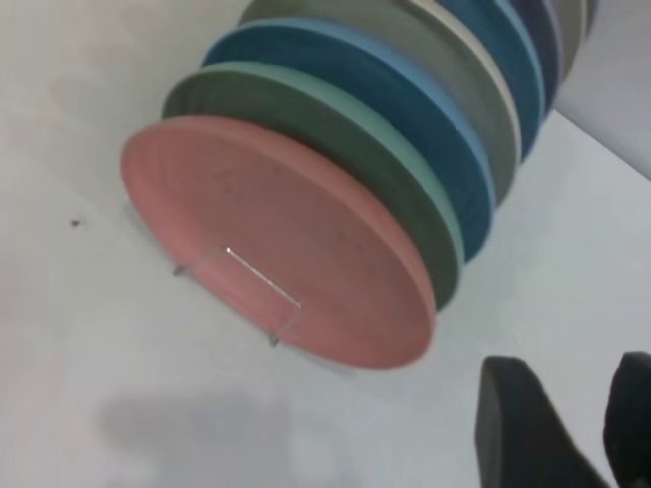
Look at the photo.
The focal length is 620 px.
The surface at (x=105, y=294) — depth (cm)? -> Maybe 41.8 centimeters.
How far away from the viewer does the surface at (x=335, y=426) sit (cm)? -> About 44.6 centimeters from the camera.
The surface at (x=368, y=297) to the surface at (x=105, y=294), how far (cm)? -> Around 18.5 centimeters, point to point.
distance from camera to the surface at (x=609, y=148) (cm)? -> It's roughly 60.0 centimeters from the lens.
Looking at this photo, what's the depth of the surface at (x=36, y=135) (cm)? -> Roughly 42.7 centimeters.
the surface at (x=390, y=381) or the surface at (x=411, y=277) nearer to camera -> Going with the surface at (x=411, y=277).
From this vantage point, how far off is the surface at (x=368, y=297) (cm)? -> Roughly 34.7 centimeters.
